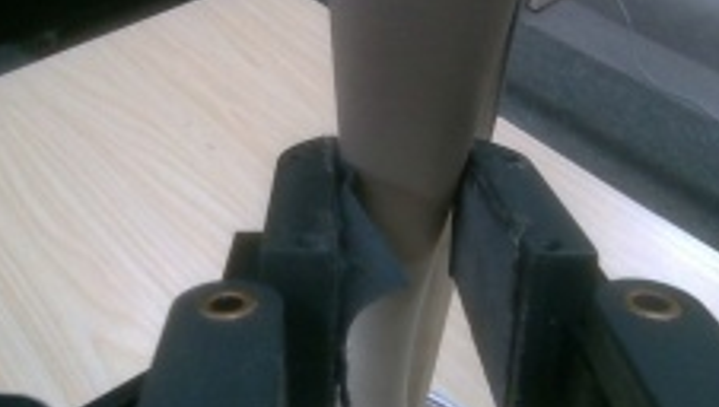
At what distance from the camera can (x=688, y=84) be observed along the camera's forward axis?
1.99 m

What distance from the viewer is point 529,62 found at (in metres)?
2.02

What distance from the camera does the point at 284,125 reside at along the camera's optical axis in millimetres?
564

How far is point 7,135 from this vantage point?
53.2 centimetres

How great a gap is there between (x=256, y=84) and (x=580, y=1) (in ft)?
6.37

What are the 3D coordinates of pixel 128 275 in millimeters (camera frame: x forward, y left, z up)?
(452, 151, -46)

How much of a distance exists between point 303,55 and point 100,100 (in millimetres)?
186

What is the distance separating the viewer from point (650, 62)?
2.05m

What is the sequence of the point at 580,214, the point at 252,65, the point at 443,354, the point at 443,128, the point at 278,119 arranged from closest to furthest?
the point at 443,128
the point at 443,354
the point at 580,214
the point at 278,119
the point at 252,65

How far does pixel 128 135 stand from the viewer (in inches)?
21.35

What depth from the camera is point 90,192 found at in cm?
49.7

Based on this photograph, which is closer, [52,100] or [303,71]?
[52,100]

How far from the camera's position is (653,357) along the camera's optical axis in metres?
0.06

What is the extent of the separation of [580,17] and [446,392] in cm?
203.4

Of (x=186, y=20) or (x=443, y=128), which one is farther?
(x=186, y=20)

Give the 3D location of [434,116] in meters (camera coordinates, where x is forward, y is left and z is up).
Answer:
(0.084, -0.009, 0.011)

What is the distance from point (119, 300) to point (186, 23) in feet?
1.05

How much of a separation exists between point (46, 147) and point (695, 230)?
1.49 metres

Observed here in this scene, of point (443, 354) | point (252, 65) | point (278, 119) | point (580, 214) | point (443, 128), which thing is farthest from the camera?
point (252, 65)

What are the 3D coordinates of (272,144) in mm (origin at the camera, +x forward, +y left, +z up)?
(547, 70, 47)

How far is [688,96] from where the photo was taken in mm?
1952

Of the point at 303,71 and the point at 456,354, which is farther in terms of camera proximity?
the point at 303,71
